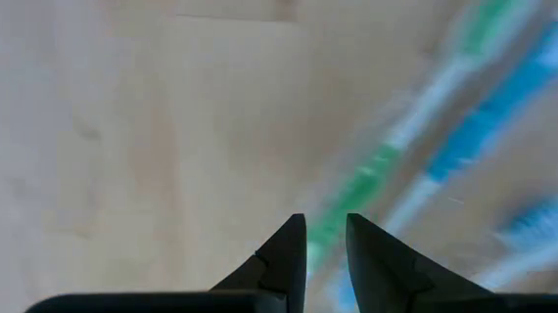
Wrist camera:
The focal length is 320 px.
**Question:** Which direction and how far sideways to align the fingertips with the toothbrush at 499,16? Answer in metres. A rough figure will do. Number only. Positive means right.
**Answer:** +0.06

**Question:** After a 0.03 meters push forward along its pointing axis, is the end effector still shy of the toothbrush at 499,16?
**Answer:** no

